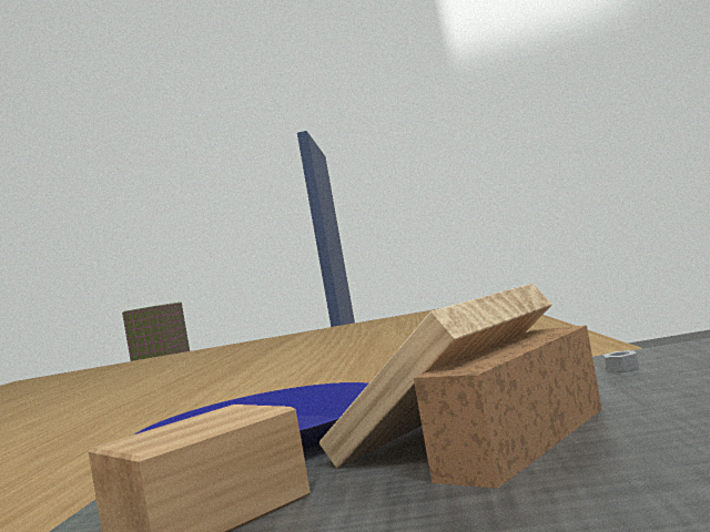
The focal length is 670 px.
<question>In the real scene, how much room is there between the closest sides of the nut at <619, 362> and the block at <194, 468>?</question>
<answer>About 0.236 m</answer>
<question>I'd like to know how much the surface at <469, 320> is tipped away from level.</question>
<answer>About 54°</answer>
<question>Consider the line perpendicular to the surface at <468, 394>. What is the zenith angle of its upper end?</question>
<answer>About 90°</answer>
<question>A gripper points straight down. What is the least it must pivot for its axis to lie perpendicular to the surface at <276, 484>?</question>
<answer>About 90°</answer>
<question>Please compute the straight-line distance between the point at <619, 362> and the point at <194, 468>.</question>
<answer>About 0.289 m</answer>
